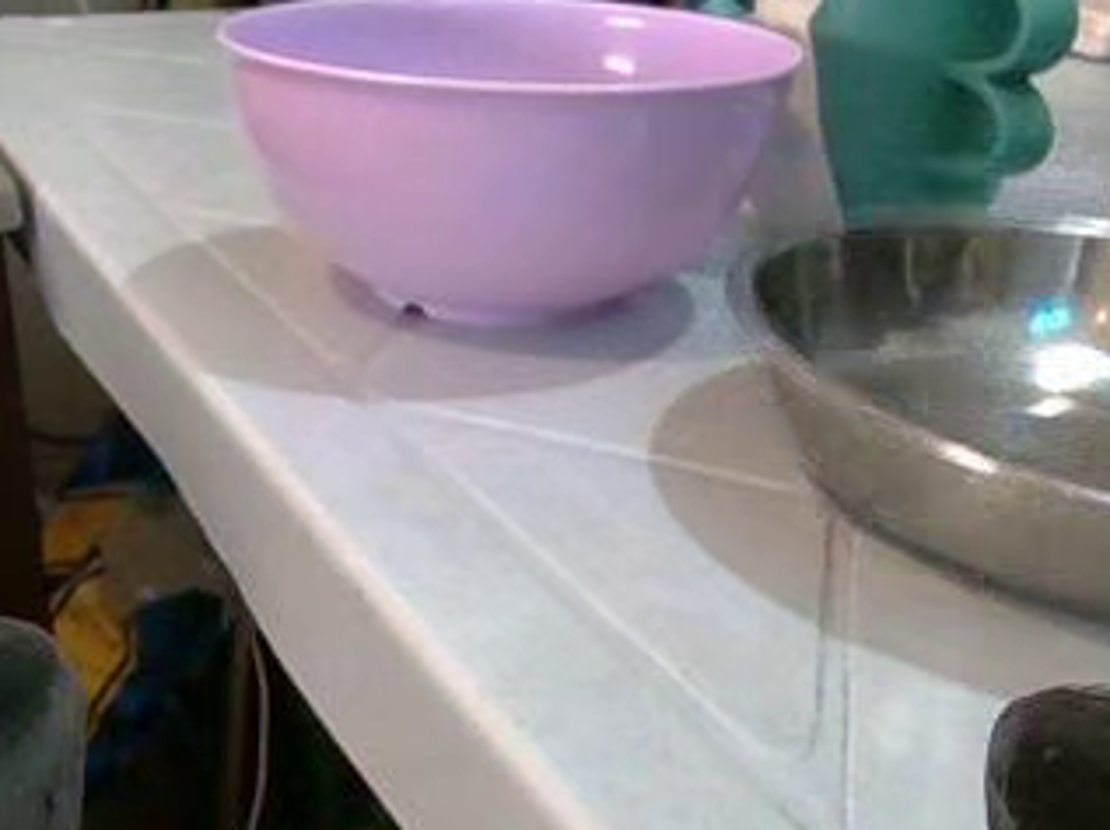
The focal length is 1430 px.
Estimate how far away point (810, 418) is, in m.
0.26
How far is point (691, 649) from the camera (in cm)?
22.8
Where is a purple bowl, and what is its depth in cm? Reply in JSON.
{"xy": [488, 155], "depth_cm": 30.2}
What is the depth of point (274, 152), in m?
0.34
